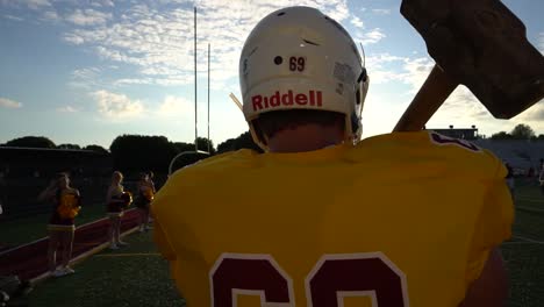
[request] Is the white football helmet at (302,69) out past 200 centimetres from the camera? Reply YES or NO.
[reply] NO
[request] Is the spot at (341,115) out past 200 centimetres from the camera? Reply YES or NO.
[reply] NO
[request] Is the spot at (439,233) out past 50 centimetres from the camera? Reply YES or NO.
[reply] YES
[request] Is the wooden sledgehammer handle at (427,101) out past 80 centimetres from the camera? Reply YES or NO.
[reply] YES
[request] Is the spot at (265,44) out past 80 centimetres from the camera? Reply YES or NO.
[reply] YES
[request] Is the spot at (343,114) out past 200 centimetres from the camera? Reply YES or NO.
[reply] NO
